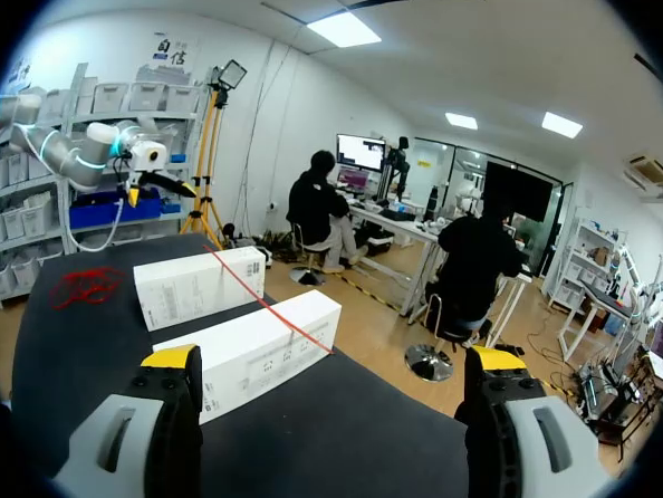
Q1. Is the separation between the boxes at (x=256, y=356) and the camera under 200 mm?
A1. Nope.

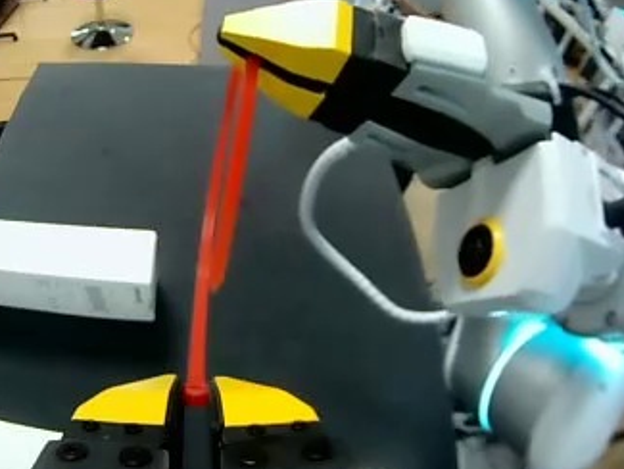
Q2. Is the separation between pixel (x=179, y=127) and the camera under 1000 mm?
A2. Yep.

